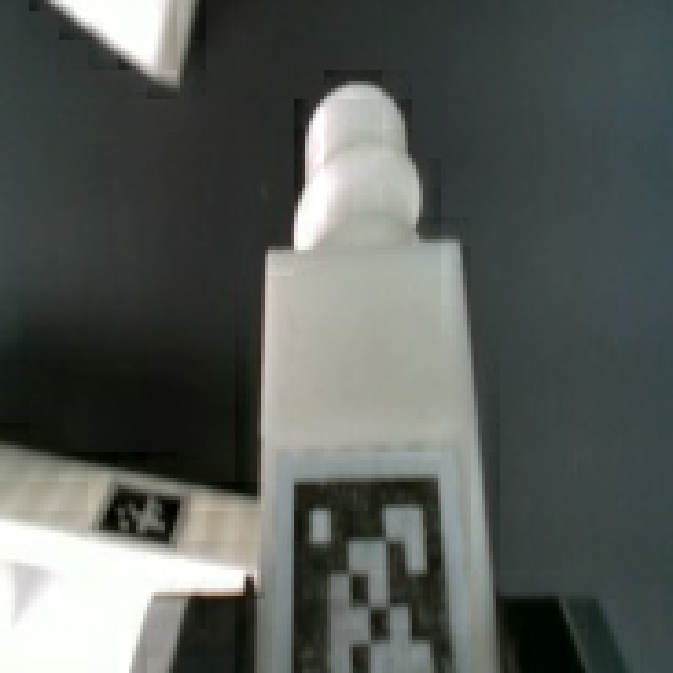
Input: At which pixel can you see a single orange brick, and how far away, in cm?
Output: No single orange brick in view, so I can't say.
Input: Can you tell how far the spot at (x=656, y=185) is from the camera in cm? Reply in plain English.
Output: It's 19.0 centimetres away.
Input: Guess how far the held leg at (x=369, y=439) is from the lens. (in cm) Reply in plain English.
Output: It's about 7.7 centimetres away.
